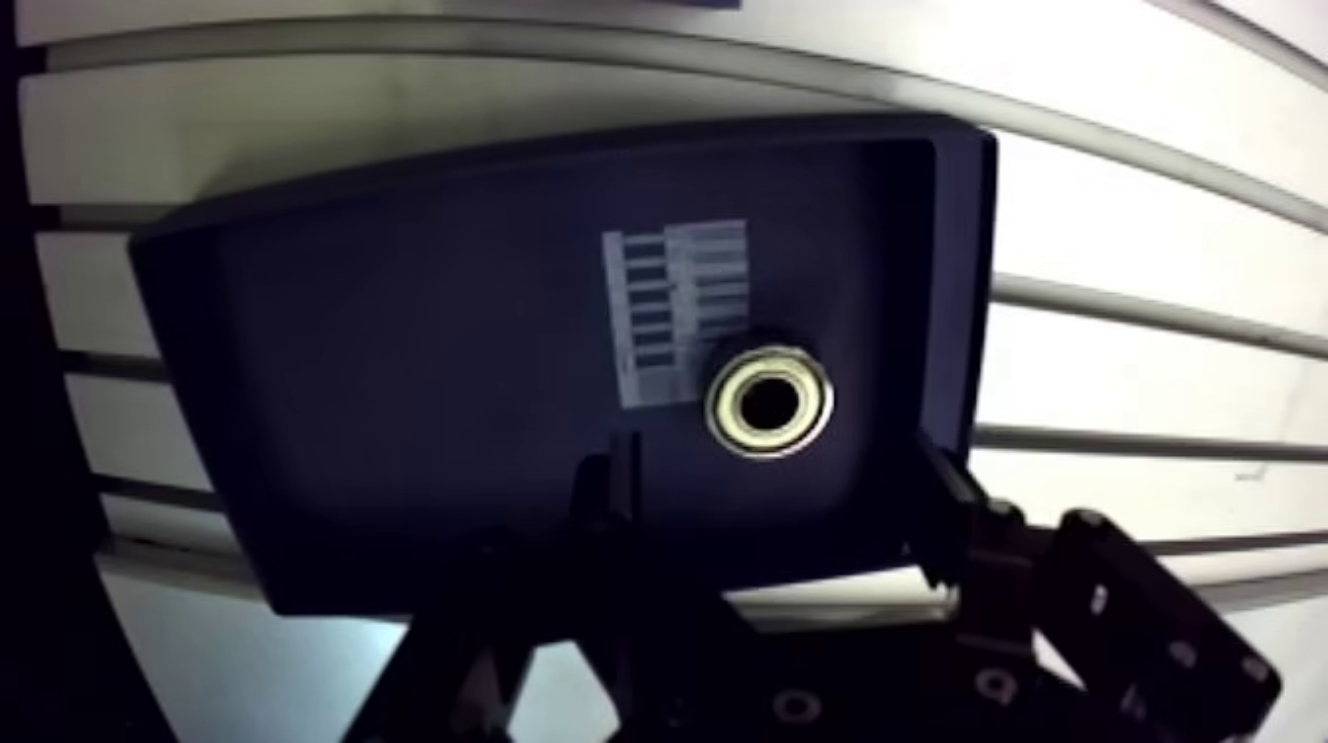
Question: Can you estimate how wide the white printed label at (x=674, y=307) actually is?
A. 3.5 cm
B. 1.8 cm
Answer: A.

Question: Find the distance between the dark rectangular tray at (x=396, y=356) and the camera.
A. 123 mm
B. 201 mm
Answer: B.

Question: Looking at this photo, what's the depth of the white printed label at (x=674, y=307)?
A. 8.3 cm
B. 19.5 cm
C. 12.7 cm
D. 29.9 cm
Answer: B.

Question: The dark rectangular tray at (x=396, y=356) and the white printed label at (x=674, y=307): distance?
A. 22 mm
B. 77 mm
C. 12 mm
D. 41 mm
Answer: B.

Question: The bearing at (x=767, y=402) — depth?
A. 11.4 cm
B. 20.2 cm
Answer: B.

